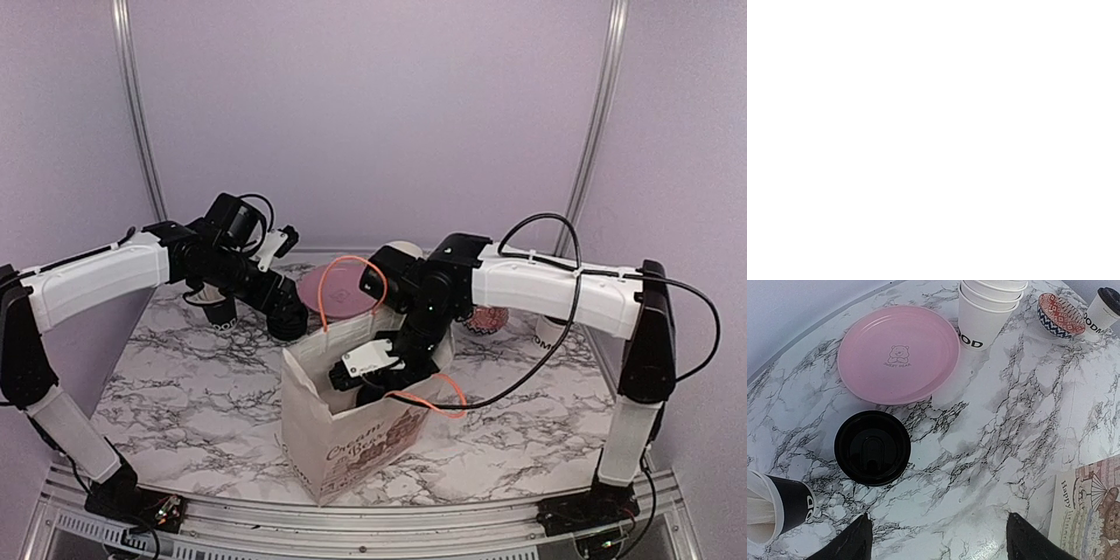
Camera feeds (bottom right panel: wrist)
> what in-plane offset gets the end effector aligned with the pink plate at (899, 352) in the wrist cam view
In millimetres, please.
left: 65 / up: 66
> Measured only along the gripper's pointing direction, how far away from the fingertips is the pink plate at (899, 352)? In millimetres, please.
269
